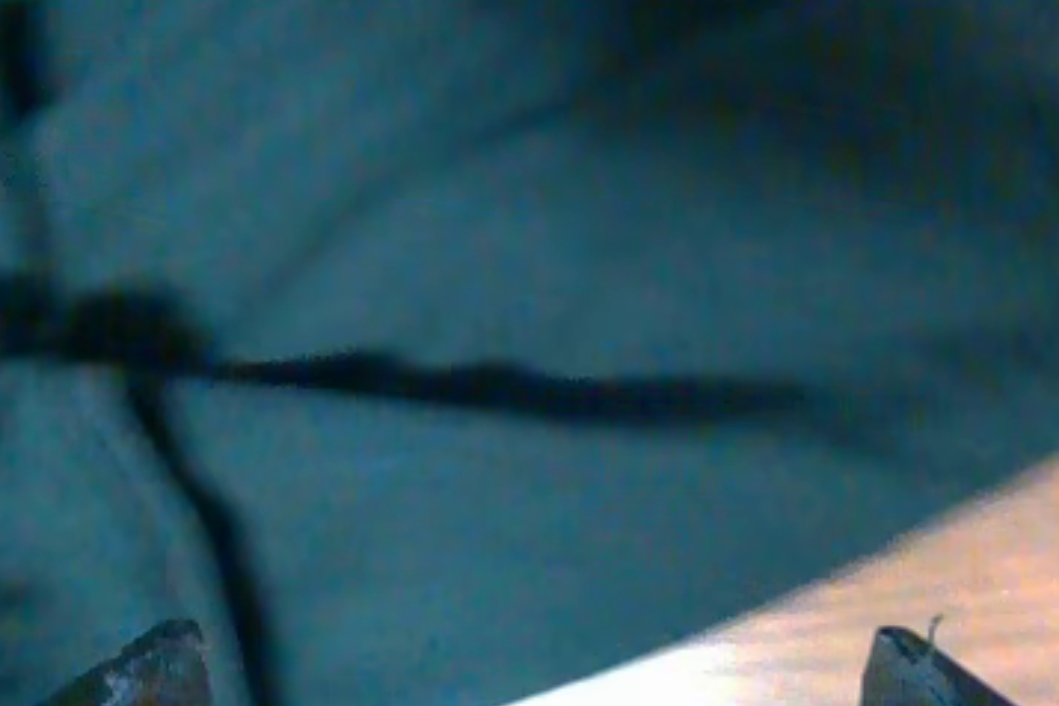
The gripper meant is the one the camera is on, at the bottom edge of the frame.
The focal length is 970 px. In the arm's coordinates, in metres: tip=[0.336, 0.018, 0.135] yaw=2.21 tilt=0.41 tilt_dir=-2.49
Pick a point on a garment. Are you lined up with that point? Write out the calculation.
Garment: at (470, 229)
Going straight down, the gripper lands at: (542, 476)
Offset right in the image: about -0.018 m
Offset up in the image: about 0.061 m
Image right, in the arm's axes = (cos(yaw), sin(yaw)) = (cos(2.21), sin(2.21)) = (-0.597, 0.803)
Image up, in the arm's axes = (-sin(yaw), cos(yaw)) = (-0.803, -0.597)
Move = offset right * image right + offset up * image up = -0.018 * (-0.597, 0.803) + 0.061 * (-0.803, -0.597) = (-0.038, -0.051) m
New position = tip + move = (0.336, 0.018) + (-0.038, -0.051) = (0.298, -0.033) m
Distance to move = sqrt((-0.038)^2 + (-0.051)^2) = 0.064 m
Lined up (within 0.02 m)? 0.064 >= 0.02, so no
